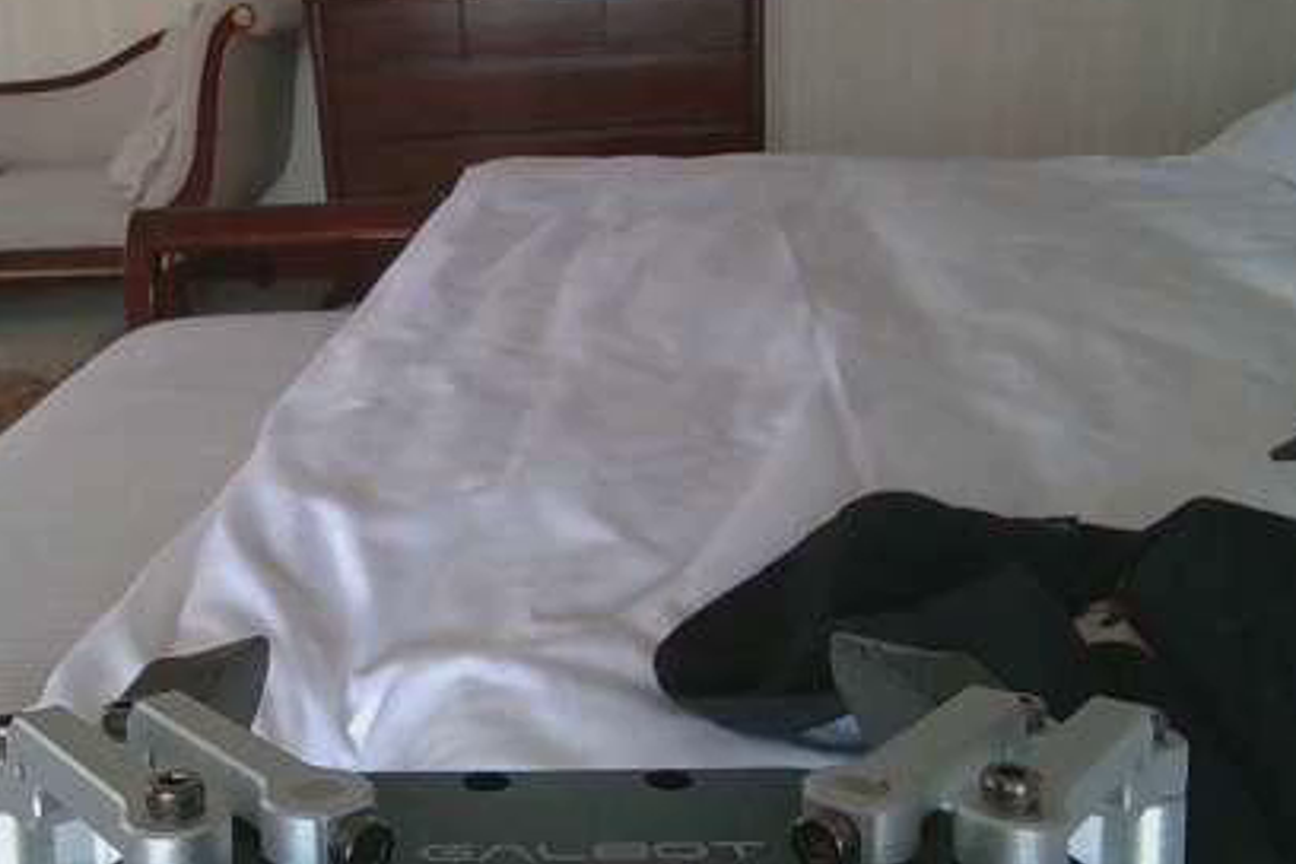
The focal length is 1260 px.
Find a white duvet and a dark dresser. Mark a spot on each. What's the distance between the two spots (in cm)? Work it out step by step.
White duvet: at (624, 373), depth ≈ 92.4 cm
Dark dresser: at (595, 55), depth ≈ 313.6 cm
Offset across the image ≈ 81.7 cm
Depth offset = 313.6 − 92.4 = 221.2 cm
Straight-line distance = √(offset across the image² + depth offset²) = √(81.7² + 221.2²) = 235.8 cm
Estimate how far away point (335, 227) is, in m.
1.81
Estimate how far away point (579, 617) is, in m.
0.60
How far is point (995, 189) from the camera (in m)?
1.42
